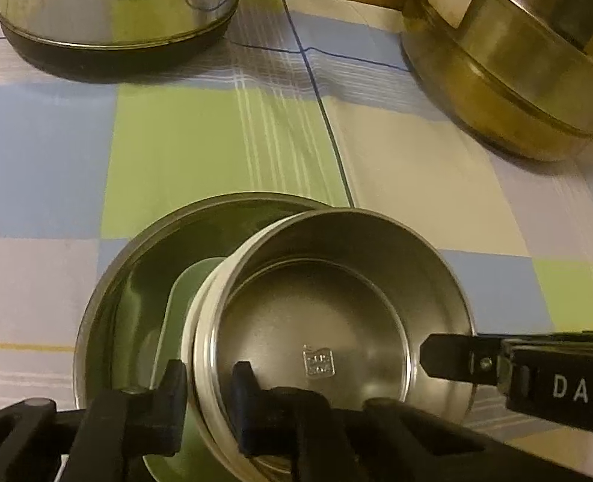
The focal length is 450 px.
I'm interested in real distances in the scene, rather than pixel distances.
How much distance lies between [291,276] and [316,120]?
21.3 cm

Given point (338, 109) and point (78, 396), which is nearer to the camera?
point (78, 396)

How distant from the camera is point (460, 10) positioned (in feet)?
1.121

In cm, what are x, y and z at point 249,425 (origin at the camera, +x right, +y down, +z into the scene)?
(-1.0, 4.2, 9.6)

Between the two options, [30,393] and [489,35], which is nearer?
[30,393]

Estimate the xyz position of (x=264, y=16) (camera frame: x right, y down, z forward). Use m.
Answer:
(-0.025, -0.240, 0.437)

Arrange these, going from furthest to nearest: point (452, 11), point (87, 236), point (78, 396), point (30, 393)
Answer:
point (452, 11)
point (87, 236)
point (30, 393)
point (78, 396)

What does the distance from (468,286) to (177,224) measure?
8.54 inches

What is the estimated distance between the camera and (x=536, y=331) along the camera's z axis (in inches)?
12.68

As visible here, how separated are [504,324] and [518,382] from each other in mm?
228

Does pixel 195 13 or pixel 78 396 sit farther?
pixel 195 13

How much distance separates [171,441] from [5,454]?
3.8 centimetres

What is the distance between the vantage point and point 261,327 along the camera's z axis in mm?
180

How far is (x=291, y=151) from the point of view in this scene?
338mm

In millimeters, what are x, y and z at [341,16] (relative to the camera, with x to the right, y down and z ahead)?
(61, -258, 474)

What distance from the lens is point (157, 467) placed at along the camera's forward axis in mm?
181

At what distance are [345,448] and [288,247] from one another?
0.111m

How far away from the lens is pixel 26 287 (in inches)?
8.86

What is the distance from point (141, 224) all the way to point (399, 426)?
0.225 m

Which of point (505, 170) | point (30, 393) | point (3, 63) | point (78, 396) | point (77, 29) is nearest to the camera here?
point (78, 396)

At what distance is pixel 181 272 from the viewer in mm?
243

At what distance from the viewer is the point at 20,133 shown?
27.6cm

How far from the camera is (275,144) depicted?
0.339 m
